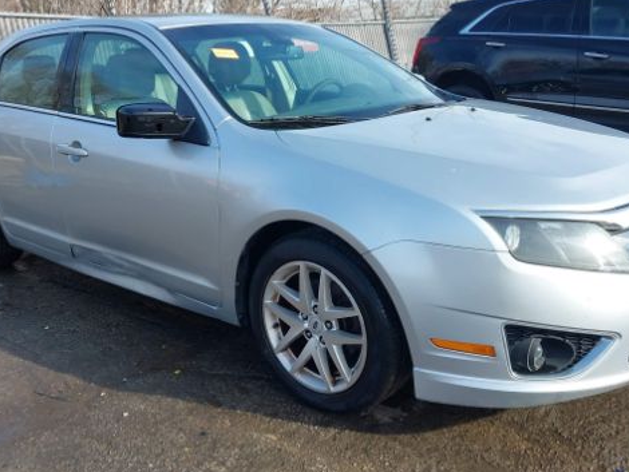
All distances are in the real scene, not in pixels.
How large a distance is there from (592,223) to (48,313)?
304 cm

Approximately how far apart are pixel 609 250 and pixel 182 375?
1.96 metres

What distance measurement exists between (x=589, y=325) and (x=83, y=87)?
2.83 m

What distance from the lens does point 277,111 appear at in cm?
347

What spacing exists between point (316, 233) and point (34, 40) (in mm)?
2568

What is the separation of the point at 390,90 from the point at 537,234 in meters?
1.66

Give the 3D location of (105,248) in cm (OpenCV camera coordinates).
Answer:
(-108, 6, 387)

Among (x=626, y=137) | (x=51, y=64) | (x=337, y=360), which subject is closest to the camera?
(x=337, y=360)

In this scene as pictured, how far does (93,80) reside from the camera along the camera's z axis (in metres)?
3.97

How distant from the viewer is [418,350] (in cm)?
272

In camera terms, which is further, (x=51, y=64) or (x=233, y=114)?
(x=51, y=64)

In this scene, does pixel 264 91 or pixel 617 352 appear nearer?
pixel 617 352

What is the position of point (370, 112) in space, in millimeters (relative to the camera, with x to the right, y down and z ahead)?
(265, -587, 3566)

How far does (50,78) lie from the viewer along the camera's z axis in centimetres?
421

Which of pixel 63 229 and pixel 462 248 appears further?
pixel 63 229

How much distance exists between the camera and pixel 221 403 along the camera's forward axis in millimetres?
3233

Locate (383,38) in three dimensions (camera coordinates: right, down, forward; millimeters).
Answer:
(1264, -3632, 13700)

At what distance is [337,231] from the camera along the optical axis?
281 cm

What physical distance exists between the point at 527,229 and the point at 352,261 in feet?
2.14

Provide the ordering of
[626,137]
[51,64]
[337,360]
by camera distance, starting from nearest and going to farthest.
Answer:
1. [337,360]
2. [626,137]
3. [51,64]

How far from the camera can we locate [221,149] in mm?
3236

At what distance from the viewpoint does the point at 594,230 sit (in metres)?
2.58

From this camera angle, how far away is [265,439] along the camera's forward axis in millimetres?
2939
